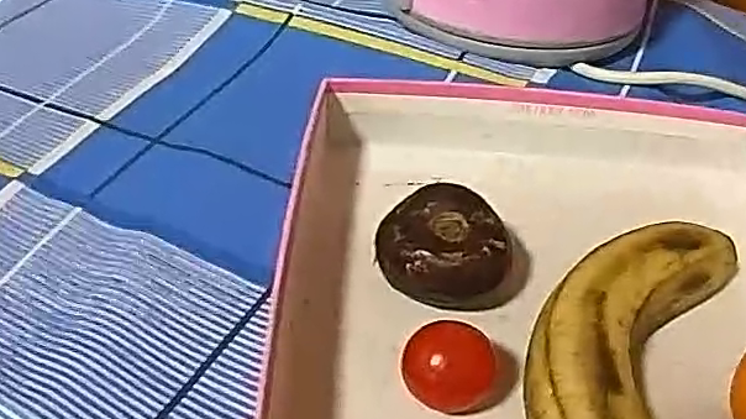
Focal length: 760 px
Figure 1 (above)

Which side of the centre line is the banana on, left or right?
right
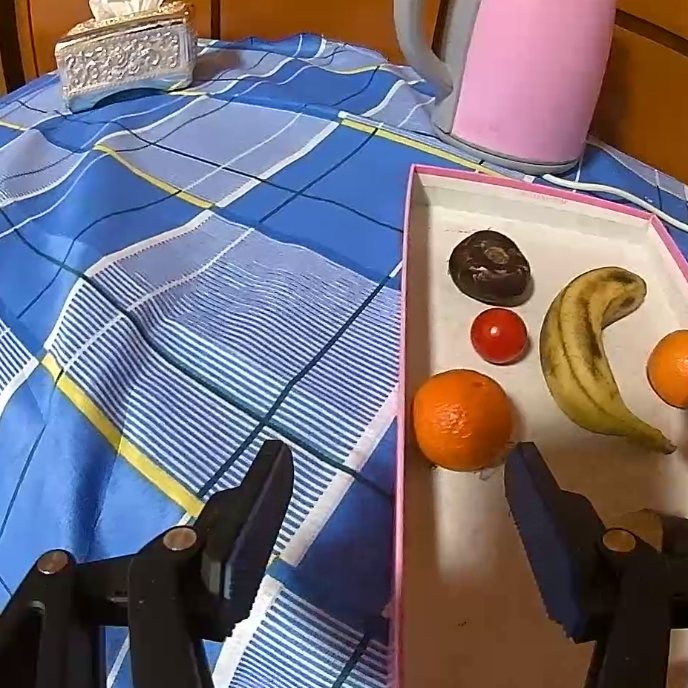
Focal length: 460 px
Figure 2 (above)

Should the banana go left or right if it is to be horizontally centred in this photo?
left
